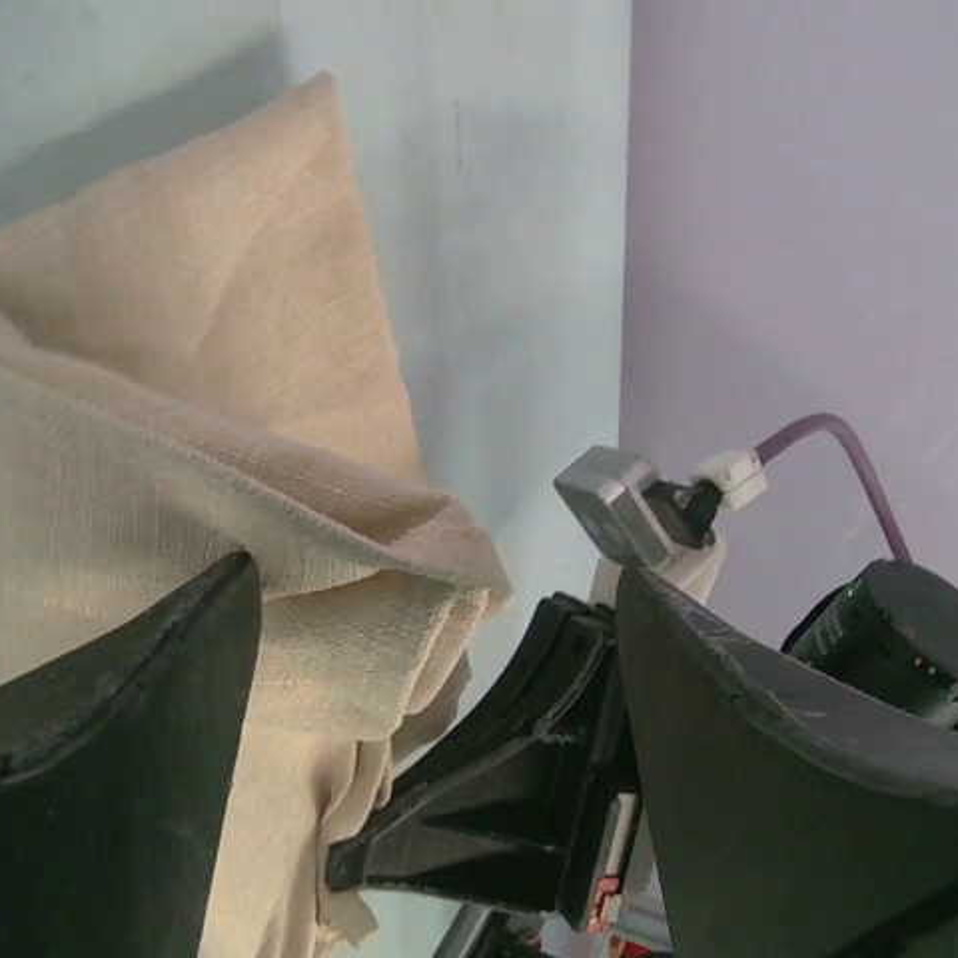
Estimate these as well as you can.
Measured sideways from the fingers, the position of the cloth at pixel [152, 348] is 0.066 m to the left.
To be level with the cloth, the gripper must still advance 0.069 m.
